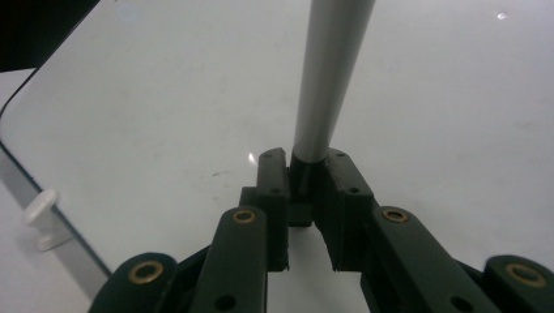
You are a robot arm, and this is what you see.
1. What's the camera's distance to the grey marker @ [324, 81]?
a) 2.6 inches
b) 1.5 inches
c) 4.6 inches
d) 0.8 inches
a
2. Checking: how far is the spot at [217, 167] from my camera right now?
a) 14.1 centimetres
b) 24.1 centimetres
a
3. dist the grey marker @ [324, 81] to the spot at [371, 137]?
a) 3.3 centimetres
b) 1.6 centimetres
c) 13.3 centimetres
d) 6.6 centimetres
d
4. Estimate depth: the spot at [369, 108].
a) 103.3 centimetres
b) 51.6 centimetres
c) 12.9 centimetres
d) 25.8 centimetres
c
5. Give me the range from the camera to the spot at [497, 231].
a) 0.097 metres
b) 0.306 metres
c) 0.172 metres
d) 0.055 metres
a
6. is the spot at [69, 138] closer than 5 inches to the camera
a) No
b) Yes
a
